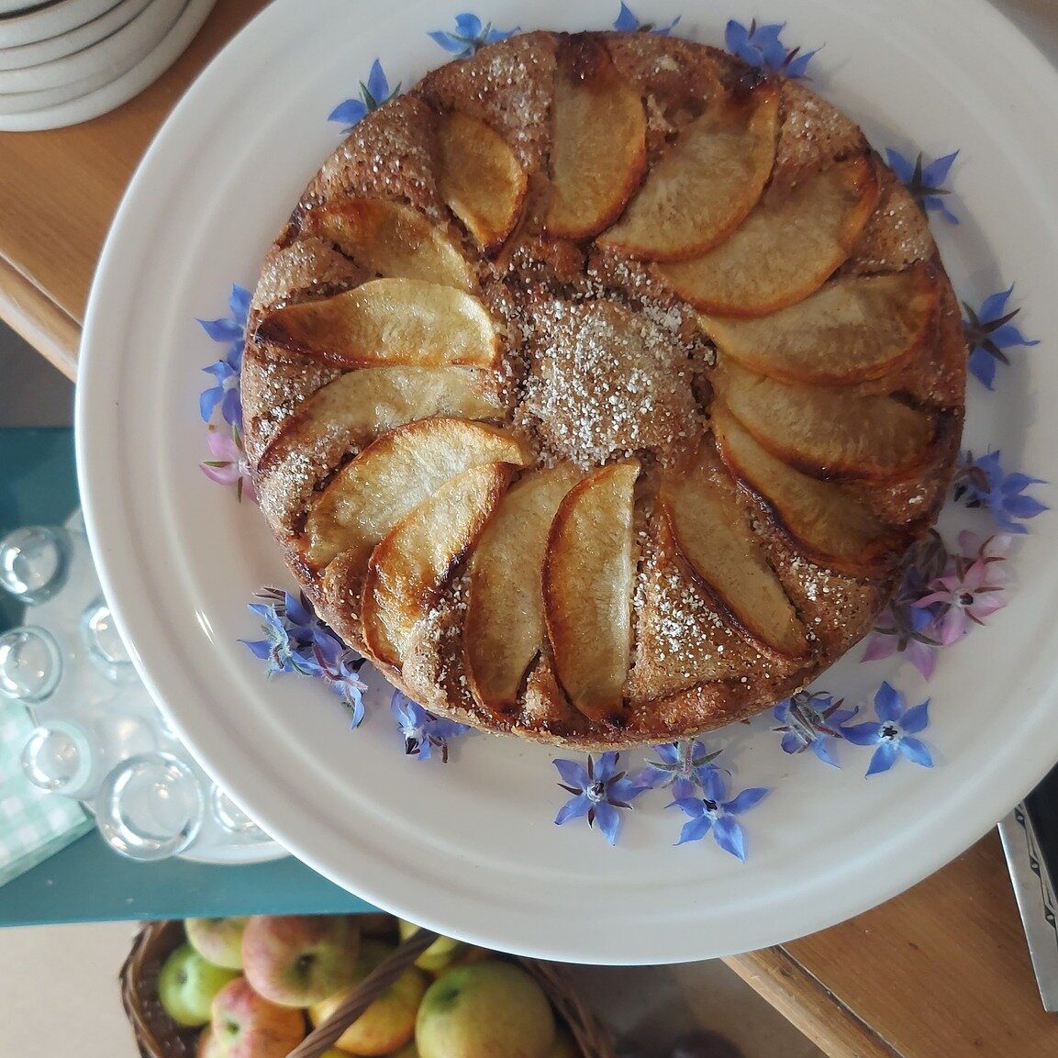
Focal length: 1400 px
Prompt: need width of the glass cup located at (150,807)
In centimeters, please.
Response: 5.5 centimeters

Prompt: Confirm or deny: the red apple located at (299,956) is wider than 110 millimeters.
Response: no

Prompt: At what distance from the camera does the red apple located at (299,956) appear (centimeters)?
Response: 73.5 centimeters

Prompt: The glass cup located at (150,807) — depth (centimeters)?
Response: 68.7 centimeters

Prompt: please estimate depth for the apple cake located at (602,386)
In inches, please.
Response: 20.1 inches

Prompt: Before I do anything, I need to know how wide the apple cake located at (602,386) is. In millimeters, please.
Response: 264 millimeters

